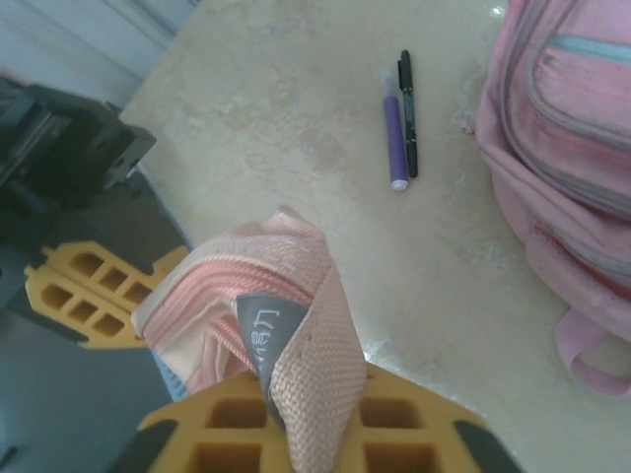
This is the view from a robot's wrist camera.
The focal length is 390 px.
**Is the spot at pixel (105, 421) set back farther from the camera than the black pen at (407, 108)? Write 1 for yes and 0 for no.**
1

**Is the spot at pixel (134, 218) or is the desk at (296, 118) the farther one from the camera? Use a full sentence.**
In this photo, of the spot at pixel (134, 218) and the desk at (296, 118), the more distant one is the desk at (296, 118).

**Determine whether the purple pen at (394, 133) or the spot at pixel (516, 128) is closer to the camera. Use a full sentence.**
Checking the purple pen at (394, 133) against the spot at pixel (516, 128), the one with less depth is the spot at pixel (516, 128).

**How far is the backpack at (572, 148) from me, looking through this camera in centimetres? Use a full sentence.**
The camera is separated from the backpack at (572, 148) by 23 cm.

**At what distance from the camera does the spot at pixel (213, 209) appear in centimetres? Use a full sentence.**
The camera sees the spot at pixel (213, 209) at a depth of 50 cm.

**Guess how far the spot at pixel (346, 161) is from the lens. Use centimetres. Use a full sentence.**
Relative to the camera, the spot at pixel (346, 161) sits at a depth of 41 cm.

